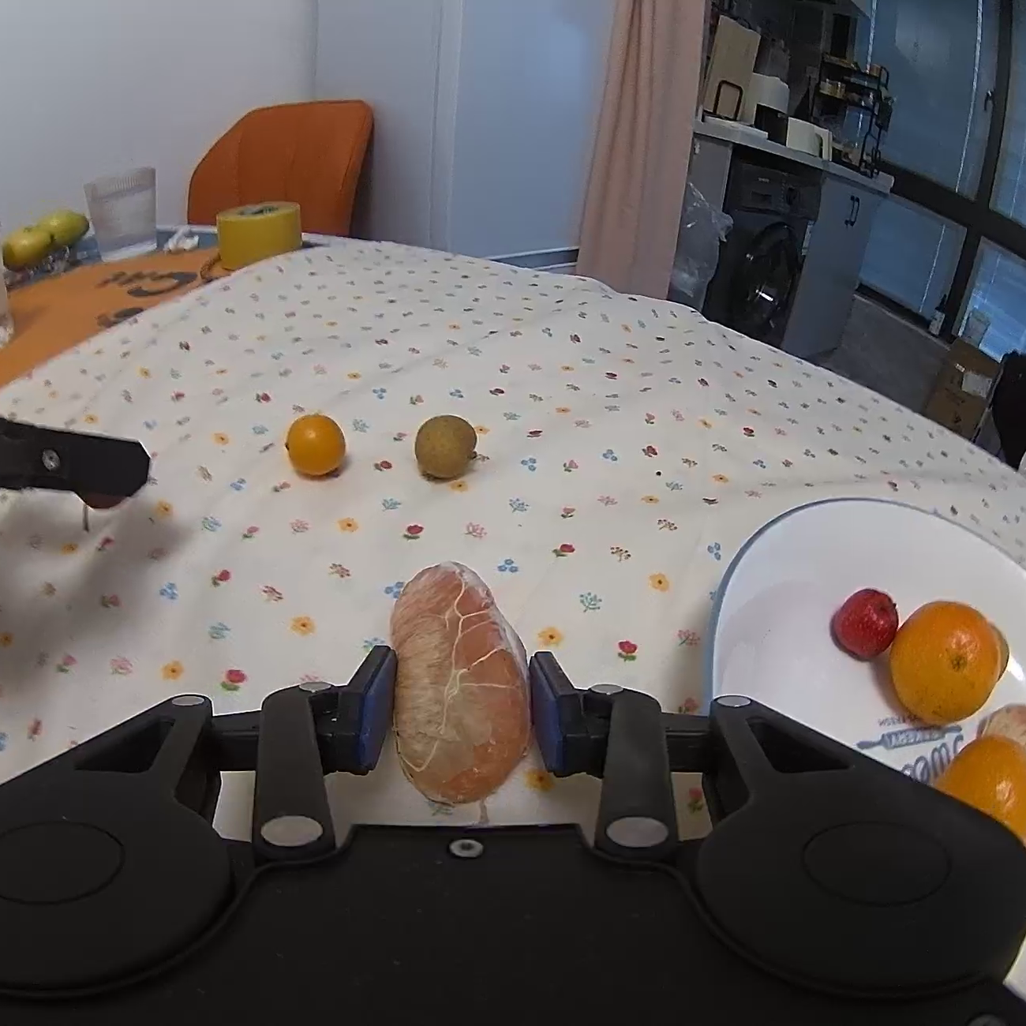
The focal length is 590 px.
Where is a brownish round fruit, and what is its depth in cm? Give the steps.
Pixel: (446, 447)
Endpoints: (444, 480), (447, 414)
Size in the image = √((447 − 444)² + (480 − 414)²) = 66 px
Real size ≈ 2.7 cm
Depth = focal length × real size ÷ size in the image = 590 × 2.7 ÷ 66 = 24.1 cm
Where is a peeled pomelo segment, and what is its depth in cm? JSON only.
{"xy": [459, 679], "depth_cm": 12.8}
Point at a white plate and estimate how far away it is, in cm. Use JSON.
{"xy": [765, 569], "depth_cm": 16.9}
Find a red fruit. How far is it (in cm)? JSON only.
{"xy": [864, 622], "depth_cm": 16.8}
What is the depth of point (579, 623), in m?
0.192
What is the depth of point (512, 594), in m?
0.201
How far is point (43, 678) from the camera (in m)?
0.155
